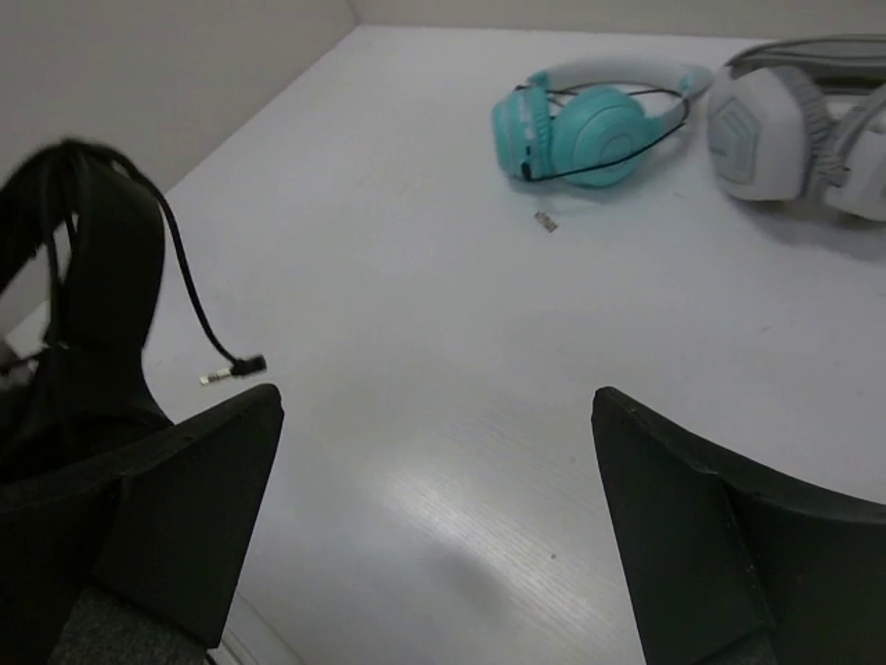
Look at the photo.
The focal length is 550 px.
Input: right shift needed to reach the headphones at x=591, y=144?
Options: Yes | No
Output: Yes
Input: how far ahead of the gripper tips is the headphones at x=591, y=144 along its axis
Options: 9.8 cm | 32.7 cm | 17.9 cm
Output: 32.7 cm
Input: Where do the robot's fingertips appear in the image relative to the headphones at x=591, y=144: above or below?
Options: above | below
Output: below
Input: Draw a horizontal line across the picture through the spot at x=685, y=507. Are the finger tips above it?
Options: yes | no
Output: yes
